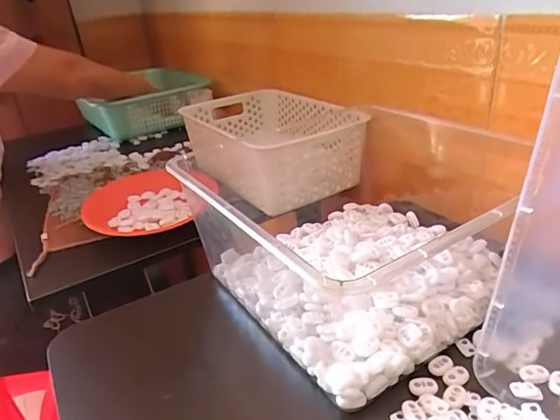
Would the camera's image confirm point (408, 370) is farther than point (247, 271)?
No

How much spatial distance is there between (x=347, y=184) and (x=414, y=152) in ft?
0.365

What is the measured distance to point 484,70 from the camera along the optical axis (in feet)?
1.809

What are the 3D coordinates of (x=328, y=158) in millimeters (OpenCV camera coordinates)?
(73, -78, 668)

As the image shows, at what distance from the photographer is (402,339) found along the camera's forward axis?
0.371 metres

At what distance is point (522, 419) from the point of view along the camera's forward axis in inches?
12.48

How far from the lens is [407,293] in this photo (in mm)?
410

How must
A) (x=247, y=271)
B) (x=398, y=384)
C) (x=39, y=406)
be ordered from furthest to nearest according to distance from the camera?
(x=39, y=406)
(x=247, y=271)
(x=398, y=384)

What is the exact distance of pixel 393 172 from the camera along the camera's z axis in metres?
0.685

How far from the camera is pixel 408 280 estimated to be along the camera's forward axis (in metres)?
0.421

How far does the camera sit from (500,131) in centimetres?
53.2

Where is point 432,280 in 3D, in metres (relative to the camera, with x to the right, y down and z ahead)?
(0.143, 0.066, 0.414)

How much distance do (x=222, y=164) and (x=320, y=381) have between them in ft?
1.383

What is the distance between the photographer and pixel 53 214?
0.674 meters

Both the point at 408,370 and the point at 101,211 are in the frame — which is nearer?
the point at 408,370

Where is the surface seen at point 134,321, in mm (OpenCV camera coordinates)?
(-147, 112, 447)

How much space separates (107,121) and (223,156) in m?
0.375

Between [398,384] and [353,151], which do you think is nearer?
[398,384]

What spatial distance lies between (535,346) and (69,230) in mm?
576

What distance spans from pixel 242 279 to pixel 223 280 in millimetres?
26

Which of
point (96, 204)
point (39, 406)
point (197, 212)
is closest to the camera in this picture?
point (197, 212)

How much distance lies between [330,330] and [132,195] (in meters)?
0.418

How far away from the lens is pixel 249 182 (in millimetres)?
662
